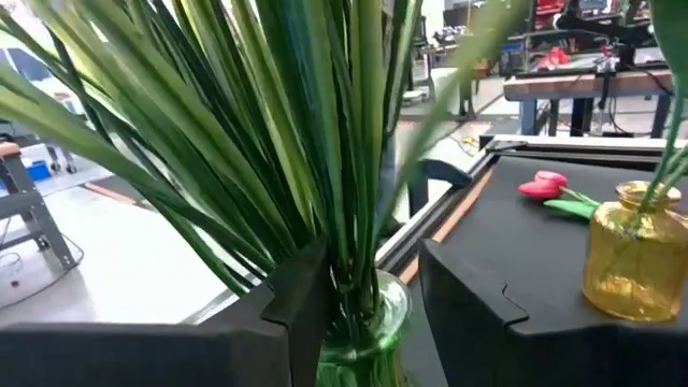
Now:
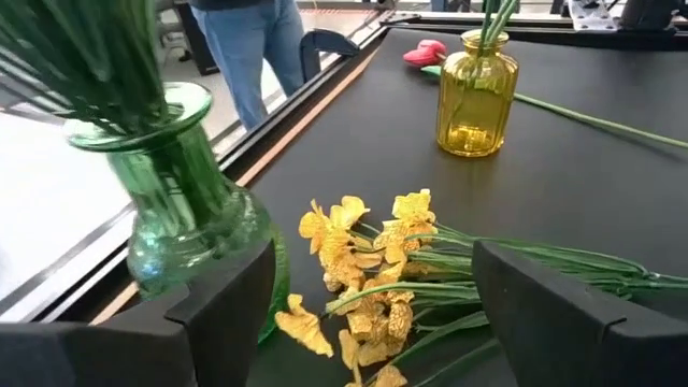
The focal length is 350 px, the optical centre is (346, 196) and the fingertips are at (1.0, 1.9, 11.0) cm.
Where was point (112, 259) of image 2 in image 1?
out of view
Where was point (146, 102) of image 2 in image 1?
[368, 297]
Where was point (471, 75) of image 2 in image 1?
[631, 231]
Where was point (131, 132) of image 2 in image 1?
[349, 339]
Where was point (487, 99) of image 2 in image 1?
[653, 258]
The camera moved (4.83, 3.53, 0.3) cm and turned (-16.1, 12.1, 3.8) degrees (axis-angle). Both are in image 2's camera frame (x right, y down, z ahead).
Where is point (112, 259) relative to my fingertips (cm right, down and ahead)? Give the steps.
In image 1: out of view, so can't triangulate
Depth ≈ 23.8 cm
Right of the camera ≈ -16.1 cm
Down from the camera ≈ 4.3 cm
From the fingertips = (right, down, depth) - fingertips = (-16.1, 4.3, 23.8) - (1.0, 1.9, 11.0) = (-17.1, 2.4, 12.8) cm
Would the fingertips close on that exact spot? no
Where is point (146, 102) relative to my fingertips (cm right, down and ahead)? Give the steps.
In image 1: (368, 297)
Lens distortion: small
With the camera's turn undone = (368, 297) rotated by (16.1, -12.1, -3.8) degrees = (297, 197)
Parallax in x = 297 - 146 = 151 px
Pixels from centre = 297 - 346 = -49 px
Depth = (focal length * move right - pixels from centre * move ahead) / parallax = (350 * 4.83 - (-49) * 0.3) / 151 = (1690.5 - (-14.7)) / 151 = 1705.2 / 151 = 11.3 cm
Right of the camera = (x - centre x) * depth / focal length = (146 - 346) * 11.3 / 350 = -6.5 cm
Down from the camera = (y - centre y) * depth / focal length = (102 - 196) * 11.3 / 350 = -3.0 cm
From the fingertips = (right, down, depth) - fingertips = (-6.5, -3.0, 11.3) - (1.0, 1.9, 11.0) = (-7.5, -4.9, 0.3) cm
Would the fingertips close on that exact spot? no
